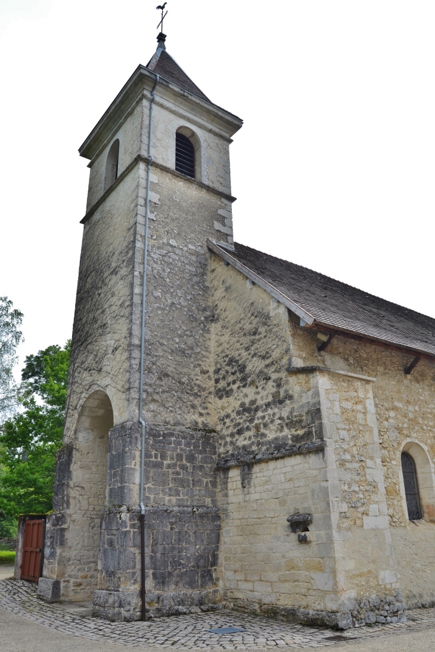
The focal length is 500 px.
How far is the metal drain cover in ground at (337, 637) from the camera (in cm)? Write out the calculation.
Endpoints: (327, 640), (353, 637)
Physical size ≈ 31.2 cm
Size in the image = sqrt((353 - 327)^2 + (640 - 637)^2) = 26 px
Distance from the camera = focal length * physical size / size in the image = 500 * 31.2 / 26 = 600.0 cm
